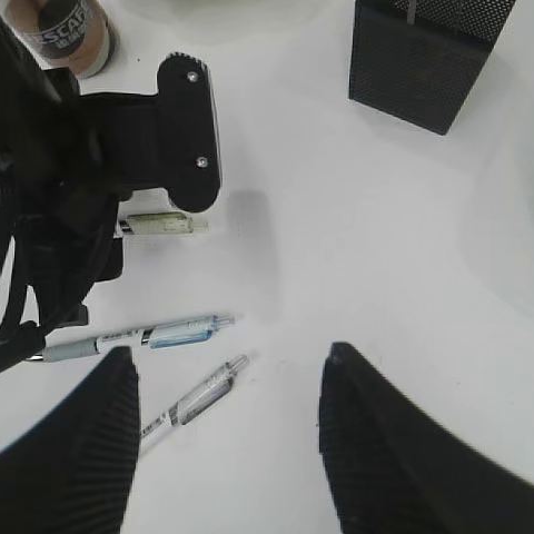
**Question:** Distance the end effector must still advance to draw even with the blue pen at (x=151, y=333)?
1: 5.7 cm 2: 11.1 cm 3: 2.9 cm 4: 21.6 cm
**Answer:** 4: 21.6 cm

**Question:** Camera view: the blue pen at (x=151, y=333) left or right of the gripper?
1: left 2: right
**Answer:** 1: left

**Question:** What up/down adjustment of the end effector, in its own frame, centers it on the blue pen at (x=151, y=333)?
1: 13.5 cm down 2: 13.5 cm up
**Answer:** 1: 13.5 cm down

